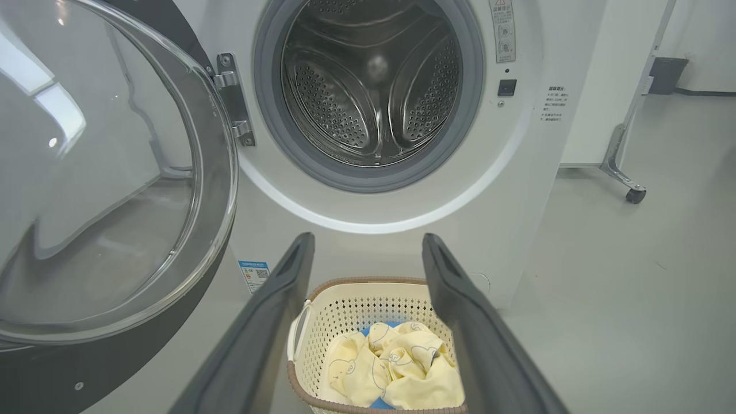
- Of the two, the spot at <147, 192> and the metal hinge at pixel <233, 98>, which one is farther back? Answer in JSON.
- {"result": "metal hinge at pixel <233, 98>"}
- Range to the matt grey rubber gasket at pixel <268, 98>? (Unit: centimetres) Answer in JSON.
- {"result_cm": 43.0}
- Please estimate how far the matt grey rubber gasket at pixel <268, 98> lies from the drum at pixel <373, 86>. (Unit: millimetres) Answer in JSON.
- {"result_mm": 343}
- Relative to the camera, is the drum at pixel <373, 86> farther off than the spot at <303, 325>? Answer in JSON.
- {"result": true}
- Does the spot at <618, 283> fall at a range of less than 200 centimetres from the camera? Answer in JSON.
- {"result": true}
